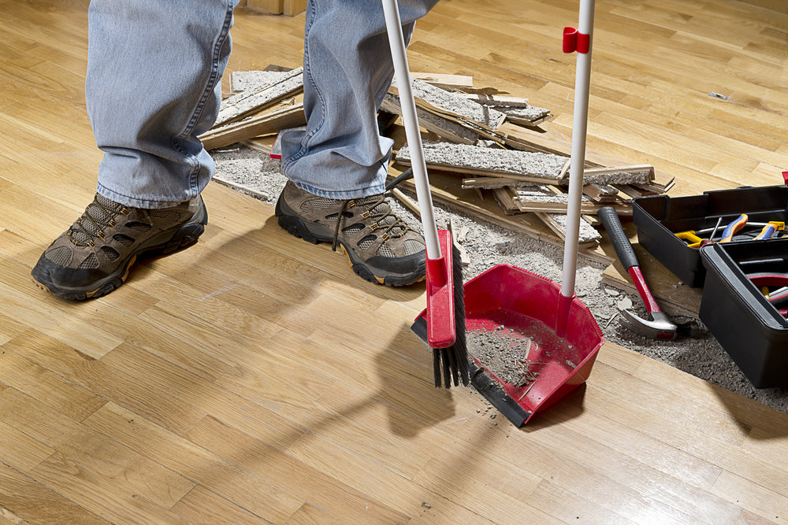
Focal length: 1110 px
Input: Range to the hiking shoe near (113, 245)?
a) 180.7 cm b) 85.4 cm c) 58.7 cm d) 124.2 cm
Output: a
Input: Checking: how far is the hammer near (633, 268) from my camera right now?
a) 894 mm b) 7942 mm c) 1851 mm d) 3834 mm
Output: c
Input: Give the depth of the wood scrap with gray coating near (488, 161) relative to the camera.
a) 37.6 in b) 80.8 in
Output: b
